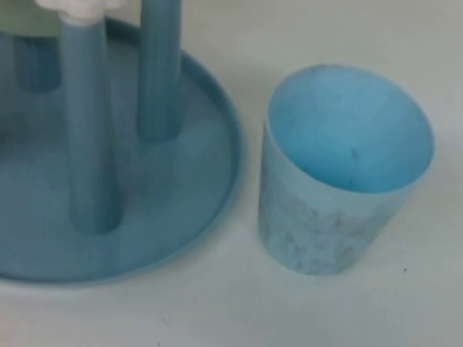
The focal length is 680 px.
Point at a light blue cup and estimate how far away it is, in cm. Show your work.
Location: (348, 139)
Opposite edges: (340, 270), (353, 68)
Span in the image = sqrt((353 - 340)^2 + (270 - 68)^2) = 202 px
Physical span ≈ 10.0 cm
Distance from the camera = focal length * physical span / span in the image = 680 * 10.0 / 202 = 33.7 cm
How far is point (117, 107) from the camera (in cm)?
39.4
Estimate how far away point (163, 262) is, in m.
0.34
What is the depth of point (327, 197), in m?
0.29
